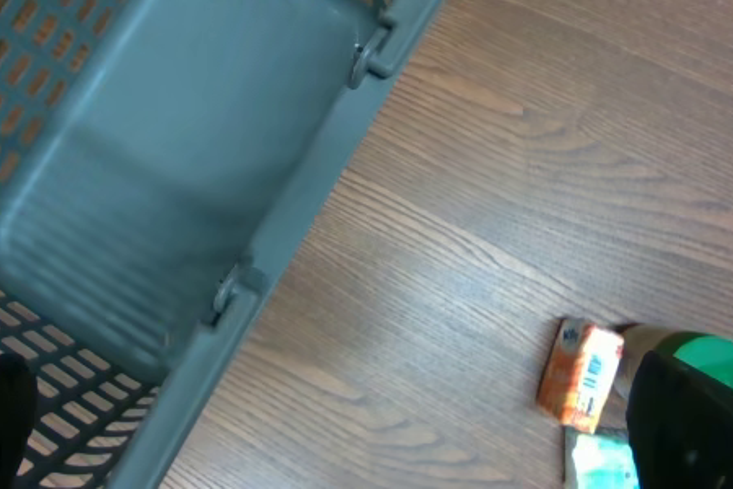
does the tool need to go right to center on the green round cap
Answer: yep
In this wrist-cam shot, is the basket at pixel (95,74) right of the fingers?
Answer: nope
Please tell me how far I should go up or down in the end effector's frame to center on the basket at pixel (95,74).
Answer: Move 3.5cm down.
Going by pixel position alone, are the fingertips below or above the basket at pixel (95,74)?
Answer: The fingertips appear below the basket at pixel (95,74) in the frame.
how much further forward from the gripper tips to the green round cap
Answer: 19.8cm in the pointing direction.
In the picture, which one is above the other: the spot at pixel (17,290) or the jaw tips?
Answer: The spot at pixel (17,290) appears above the jaw tips in the picture.
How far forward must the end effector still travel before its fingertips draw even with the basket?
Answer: The basket is 39.3cm ahead.
